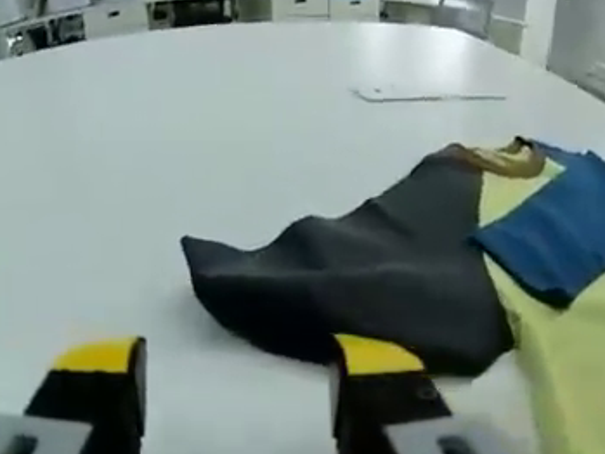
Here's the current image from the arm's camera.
What's the distance from my viewpoint to pixel (68, 89) (centimetres)? Reply in plain English. Estimated at 45.5 cm.
Please tell me the depth of pixel (432, 259) as seen from the camera. Report lengths in centimetres. Reply in plain English. Somewhere near 21.6 cm.
Which is further off, pixel (359, 139) or pixel (92, 241)? Reply in plain English. Probably pixel (359, 139).
How far do you reckon pixel (33, 200) is from pixel (307, 246) (centimetres)? Reply in plain English. It's about 23.0 cm.
Quick one: depth of pixel (307, 246) (centimetres)? Reply in plain English. About 19.3 cm from the camera.
What is the depth value of pixel (300, 291) (centimetres)? Reply in plain English. About 16.3 cm.
How far do you reckon pixel (432, 259) is from pixel (300, 291) (centimetres)? Reply in plain English. They're about 9.7 cm apart.
Camera-to-pixel (33, 200) range (centimetres)? Reply in plain English. Maybe 24.3 cm.
